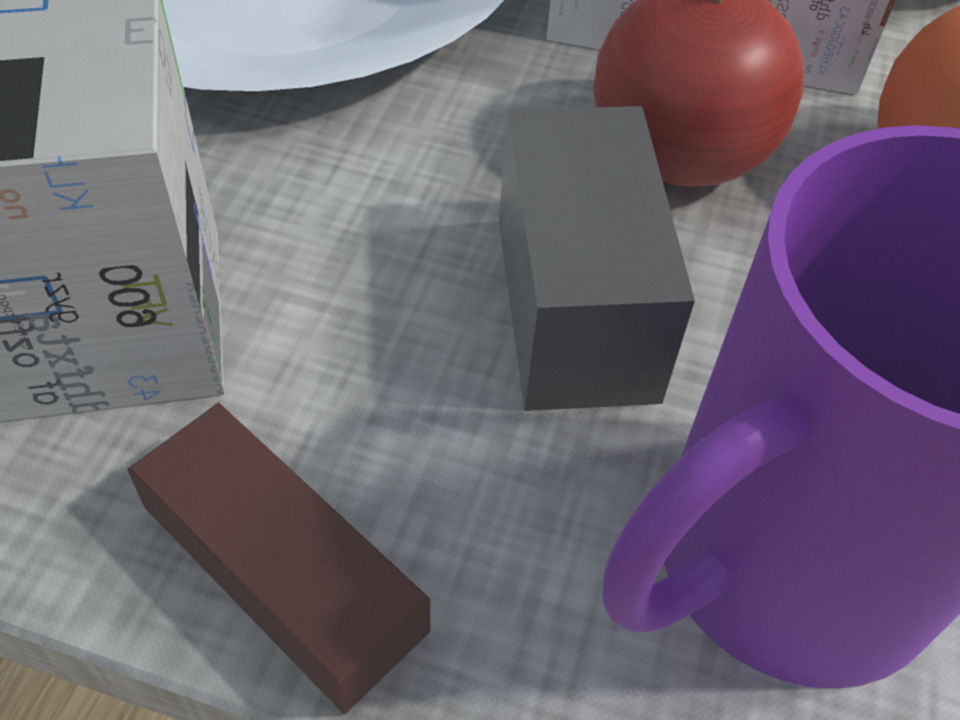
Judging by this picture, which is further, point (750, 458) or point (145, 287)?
point (145, 287)

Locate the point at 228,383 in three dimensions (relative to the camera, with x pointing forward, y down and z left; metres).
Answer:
(0.307, 0.007, 0.074)

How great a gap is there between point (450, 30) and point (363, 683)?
236 mm

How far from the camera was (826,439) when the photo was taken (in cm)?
18.8

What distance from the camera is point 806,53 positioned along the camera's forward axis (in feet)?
1.272

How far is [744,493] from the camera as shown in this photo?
220 mm

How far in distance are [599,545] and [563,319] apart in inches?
2.43

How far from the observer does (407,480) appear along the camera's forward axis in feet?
0.950

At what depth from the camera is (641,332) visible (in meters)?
0.279

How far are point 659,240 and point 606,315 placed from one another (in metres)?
0.028

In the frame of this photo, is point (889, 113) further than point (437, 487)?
Yes

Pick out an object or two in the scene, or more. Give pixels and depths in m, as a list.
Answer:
- mug [864, 451]: 0.183 m

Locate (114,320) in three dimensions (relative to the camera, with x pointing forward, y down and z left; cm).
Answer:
(27.0, -1.0, 9.5)

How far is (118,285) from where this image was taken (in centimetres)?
26.0

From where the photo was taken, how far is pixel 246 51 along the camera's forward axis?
1.290 feet

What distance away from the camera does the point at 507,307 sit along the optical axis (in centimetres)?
32.8

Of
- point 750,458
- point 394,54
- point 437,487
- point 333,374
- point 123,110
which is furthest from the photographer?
point 394,54

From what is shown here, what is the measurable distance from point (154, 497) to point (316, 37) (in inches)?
8.35
